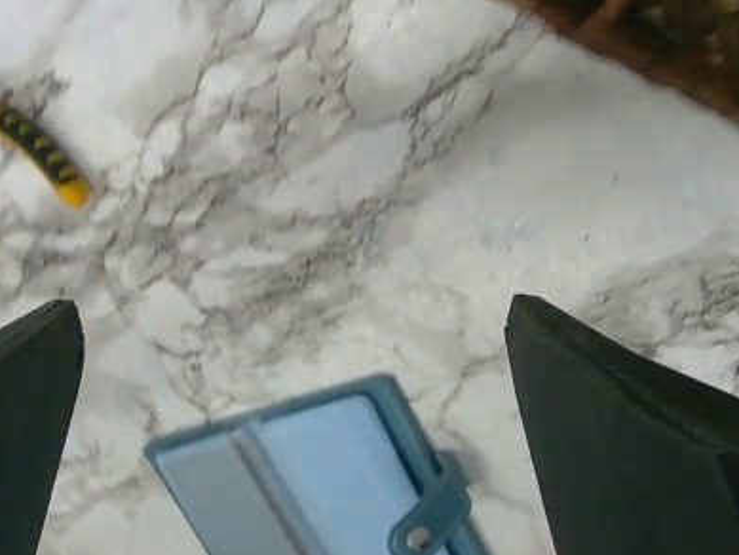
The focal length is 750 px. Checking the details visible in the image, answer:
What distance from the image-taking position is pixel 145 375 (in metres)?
0.386

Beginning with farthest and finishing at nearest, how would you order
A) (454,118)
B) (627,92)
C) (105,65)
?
1. (105,65)
2. (454,118)
3. (627,92)

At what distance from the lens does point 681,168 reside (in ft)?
0.827

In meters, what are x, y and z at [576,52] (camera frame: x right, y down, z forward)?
(0.069, -0.075, 0.248)

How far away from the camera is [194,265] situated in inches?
13.56

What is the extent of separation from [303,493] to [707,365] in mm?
189

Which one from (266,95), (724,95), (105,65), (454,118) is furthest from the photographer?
(105,65)

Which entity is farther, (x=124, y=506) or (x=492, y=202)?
(x=124, y=506)

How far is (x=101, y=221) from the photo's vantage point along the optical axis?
354 mm

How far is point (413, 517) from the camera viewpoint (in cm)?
30.6

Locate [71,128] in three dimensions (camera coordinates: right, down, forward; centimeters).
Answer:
(-14.0, -7.0, 33.8)

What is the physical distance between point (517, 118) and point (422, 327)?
0.096m

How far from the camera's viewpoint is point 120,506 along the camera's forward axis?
0.439 m

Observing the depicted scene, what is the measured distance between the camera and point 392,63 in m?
0.271

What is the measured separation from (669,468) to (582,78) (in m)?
0.193

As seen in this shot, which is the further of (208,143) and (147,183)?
(147,183)

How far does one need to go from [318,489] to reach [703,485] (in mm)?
299

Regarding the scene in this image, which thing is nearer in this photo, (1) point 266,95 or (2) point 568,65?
(2) point 568,65

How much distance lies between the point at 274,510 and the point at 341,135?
19.3cm

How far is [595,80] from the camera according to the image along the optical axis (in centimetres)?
25.0

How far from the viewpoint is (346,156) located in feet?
0.964

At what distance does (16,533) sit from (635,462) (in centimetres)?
9.1

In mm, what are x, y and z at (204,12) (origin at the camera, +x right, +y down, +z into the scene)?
(-67, -107, 290)
